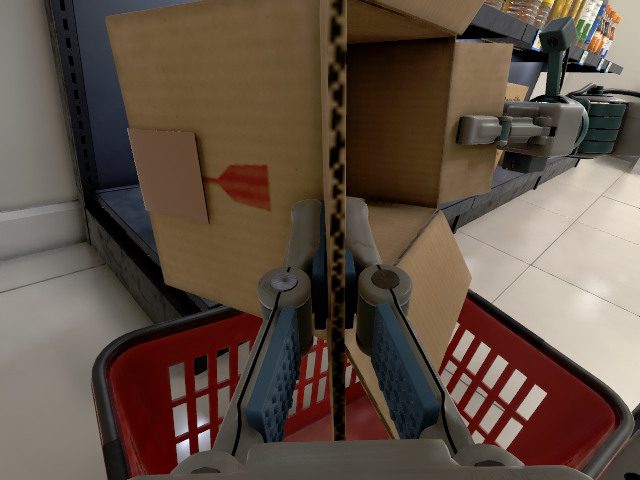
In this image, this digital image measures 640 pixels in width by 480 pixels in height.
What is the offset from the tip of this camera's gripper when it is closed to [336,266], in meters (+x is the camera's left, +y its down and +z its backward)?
(0.000, 0.004, 0.049)

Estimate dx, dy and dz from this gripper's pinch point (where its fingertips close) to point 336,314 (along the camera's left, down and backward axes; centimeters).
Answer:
(0.0, 1.7, 4.3)

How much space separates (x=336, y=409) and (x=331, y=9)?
3.89 inches

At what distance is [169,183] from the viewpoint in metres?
0.205

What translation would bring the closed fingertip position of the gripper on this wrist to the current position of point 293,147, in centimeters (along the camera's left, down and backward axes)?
(1.5, -4.2, -2.1)

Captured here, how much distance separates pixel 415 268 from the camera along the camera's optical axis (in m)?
0.278

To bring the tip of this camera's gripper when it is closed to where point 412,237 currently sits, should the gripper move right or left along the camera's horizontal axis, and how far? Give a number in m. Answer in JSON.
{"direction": "right", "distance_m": 0.072}

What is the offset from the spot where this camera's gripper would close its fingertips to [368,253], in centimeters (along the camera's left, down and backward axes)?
(-1.1, 0.2, 2.4)

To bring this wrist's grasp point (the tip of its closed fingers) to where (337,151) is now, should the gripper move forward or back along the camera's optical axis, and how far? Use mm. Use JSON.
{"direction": "back", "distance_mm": 60}

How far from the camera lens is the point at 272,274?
10.4 centimetres

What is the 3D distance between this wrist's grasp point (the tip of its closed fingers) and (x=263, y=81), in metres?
0.075

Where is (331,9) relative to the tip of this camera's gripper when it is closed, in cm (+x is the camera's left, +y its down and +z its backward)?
(0.2, -4.4, 7.0)

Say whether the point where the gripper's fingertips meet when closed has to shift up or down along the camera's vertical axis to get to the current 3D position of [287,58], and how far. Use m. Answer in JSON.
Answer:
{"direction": "up", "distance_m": 0.073}

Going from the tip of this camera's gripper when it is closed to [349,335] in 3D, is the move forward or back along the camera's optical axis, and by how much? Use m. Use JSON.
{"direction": "forward", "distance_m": 0.059}

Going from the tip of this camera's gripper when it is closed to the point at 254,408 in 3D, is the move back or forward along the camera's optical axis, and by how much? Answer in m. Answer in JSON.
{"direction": "back", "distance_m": 0.063}

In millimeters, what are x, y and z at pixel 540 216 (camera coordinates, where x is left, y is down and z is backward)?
(-890, -95, -1486)

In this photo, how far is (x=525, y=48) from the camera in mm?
1652

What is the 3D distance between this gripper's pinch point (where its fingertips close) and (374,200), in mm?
268
